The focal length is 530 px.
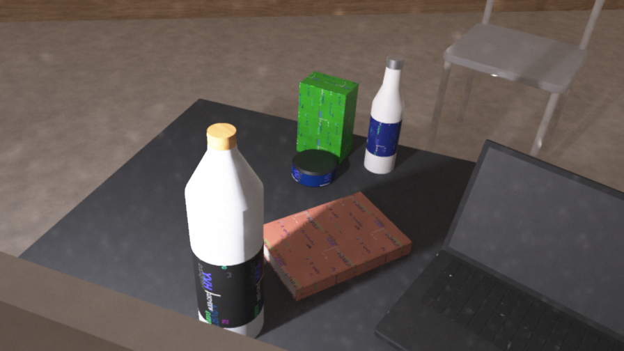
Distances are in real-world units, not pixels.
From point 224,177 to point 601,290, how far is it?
54.9 centimetres

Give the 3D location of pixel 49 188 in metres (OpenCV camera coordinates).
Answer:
(-0.938, 0.046, 1.893)

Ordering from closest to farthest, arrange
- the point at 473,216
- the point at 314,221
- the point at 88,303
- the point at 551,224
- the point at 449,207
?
the point at 88,303 → the point at 551,224 → the point at 473,216 → the point at 314,221 → the point at 449,207

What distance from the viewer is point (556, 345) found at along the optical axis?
721 mm

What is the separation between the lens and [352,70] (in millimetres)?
2805

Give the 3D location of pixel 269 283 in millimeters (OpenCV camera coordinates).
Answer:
(-65, 162, 800)

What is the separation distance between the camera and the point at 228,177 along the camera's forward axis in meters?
0.56

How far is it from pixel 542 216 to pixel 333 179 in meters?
0.38

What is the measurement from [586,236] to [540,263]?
0.251 feet

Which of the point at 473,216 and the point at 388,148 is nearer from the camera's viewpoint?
the point at 473,216

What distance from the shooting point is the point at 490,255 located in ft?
2.69

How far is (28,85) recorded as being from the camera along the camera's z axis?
2.49 meters

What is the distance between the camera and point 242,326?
687 mm

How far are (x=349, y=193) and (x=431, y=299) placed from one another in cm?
27.8

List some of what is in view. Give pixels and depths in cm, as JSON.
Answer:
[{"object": "bottle", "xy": [386, 119], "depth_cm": 96.8}, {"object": "book", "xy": [331, 244], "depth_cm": 83.7}, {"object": "box", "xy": [326, 114], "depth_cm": 100.6}]

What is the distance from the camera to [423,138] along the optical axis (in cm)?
229.6

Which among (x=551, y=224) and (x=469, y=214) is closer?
(x=551, y=224)

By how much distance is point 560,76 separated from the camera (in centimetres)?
179.0
